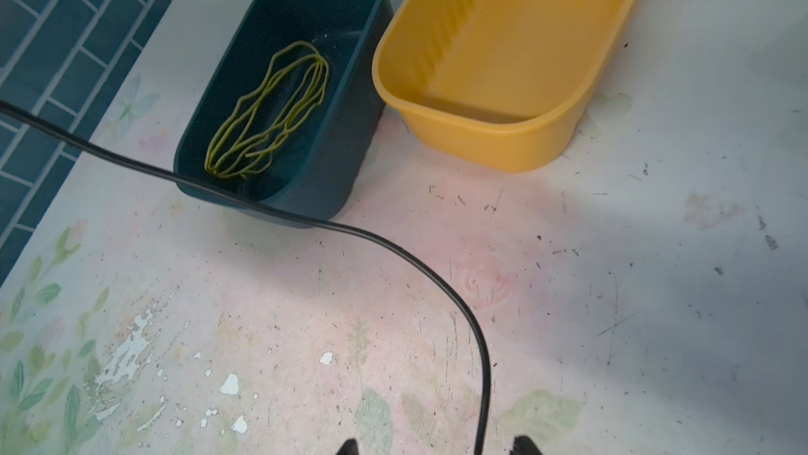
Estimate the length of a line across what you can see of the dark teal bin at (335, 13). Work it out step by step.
Physical size ≈ 17.0 cm
Edge pixels: (225, 54), (380, 113)
Apparent size = √((380 - 225)² + (113 - 54)²) = 166 px
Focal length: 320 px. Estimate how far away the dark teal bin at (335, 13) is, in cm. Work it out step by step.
Distance = focal length × physical size / apparent size = 320 × 17.0 / 166 = 32.8 cm
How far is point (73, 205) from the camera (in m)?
0.46
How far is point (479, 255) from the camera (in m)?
0.24
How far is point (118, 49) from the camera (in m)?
0.55
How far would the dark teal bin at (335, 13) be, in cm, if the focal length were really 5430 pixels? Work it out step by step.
Distance = focal length × physical size / apparent size = 5430 × 17.0 / 166 = 556.1 cm
